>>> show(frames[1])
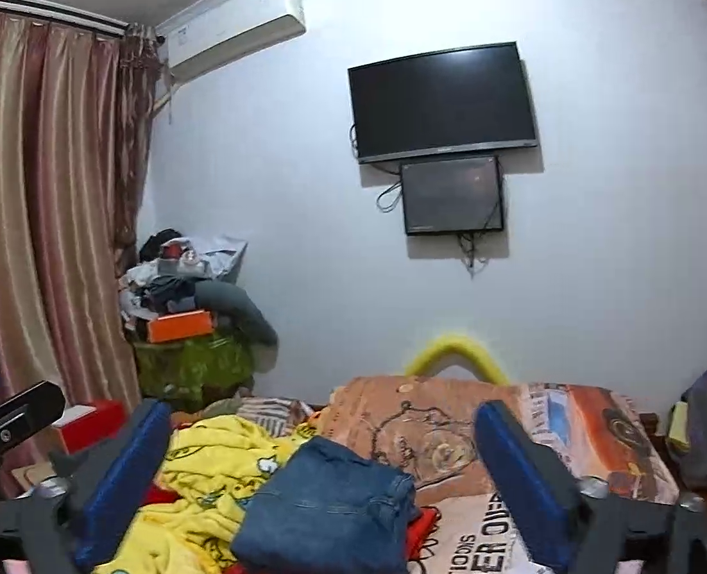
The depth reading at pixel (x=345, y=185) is 5.5ft.
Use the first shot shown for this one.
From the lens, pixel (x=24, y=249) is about 4.3ft away.
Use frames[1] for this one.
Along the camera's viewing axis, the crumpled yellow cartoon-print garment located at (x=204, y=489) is 2.0ft out.
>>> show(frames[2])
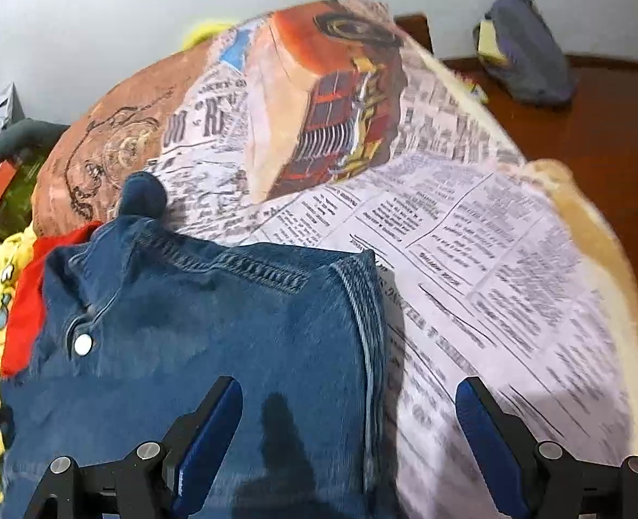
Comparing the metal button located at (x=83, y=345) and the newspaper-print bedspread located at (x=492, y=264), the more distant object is the metal button.
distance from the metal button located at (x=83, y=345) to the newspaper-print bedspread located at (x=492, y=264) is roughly 1.0ft
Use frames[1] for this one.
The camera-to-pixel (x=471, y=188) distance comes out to 4.6ft.
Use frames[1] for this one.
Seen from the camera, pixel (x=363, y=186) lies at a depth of 5.4ft.
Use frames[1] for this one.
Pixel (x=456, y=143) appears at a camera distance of 4.6ft.
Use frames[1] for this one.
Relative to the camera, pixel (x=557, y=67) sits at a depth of 4.1ft.
